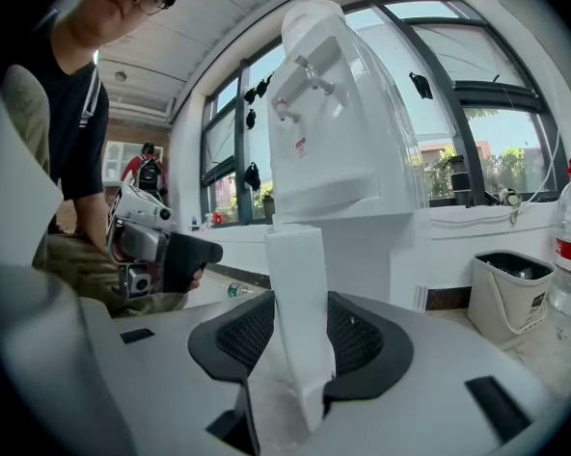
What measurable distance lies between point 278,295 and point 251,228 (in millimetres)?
801

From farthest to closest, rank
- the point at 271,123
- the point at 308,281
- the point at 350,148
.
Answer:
the point at 271,123 → the point at 350,148 → the point at 308,281

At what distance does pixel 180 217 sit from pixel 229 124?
4.340 ft

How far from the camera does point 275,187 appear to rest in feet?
1.192

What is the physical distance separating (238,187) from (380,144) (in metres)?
1.343

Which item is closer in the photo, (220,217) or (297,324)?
(297,324)

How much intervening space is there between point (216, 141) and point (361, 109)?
204.4 centimetres

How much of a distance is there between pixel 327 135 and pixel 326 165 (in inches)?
2.29

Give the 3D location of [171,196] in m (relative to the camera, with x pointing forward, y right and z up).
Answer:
(2.066, -1.875, 0.498)

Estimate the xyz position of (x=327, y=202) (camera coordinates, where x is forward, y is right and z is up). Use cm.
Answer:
(20.8, 6.2, 3.7)

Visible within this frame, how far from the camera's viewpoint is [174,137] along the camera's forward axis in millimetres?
2045

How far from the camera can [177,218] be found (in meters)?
1.874

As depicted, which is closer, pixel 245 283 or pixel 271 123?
pixel 271 123

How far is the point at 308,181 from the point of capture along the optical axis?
0.291 m

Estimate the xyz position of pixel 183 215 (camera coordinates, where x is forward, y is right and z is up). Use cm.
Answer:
(171.9, -132.4, 15.2)

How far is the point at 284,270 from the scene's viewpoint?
3.91 inches

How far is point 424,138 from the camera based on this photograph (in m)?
0.511

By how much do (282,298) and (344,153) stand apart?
0.736ft

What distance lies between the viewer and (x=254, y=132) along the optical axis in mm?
1266

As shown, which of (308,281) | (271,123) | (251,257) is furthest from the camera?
(251,257)

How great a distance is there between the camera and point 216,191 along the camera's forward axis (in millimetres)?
1798

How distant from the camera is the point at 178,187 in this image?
1747 mm

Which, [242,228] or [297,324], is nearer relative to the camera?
[297,324]
